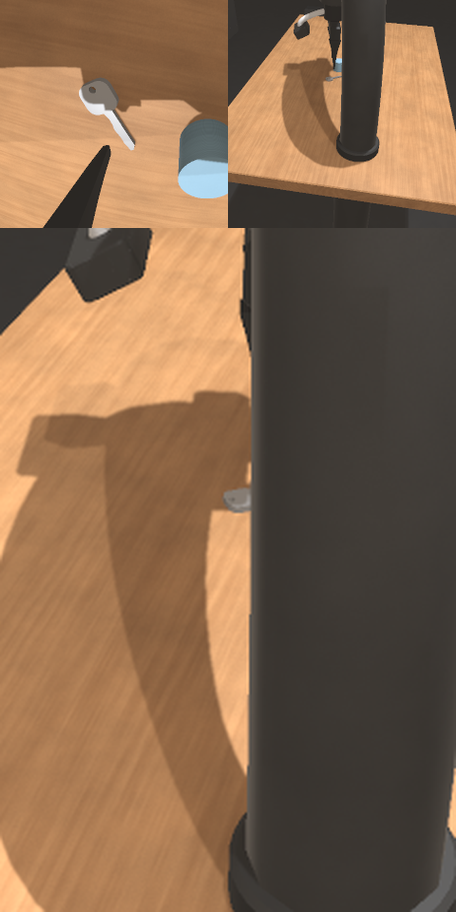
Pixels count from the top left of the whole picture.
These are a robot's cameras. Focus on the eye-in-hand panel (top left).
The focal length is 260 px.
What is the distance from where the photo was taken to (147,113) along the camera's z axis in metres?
0.14

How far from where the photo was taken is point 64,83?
143 millimetres

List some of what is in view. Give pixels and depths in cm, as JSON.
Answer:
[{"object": "key", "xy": [105, 106], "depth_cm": 14.0}, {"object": "cylinder", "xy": [207, 160], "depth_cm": 11.1}]

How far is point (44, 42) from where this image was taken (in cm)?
13.2

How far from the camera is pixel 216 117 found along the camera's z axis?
0.13 meters

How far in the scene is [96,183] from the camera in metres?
0.10

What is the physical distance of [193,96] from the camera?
0.13 meters
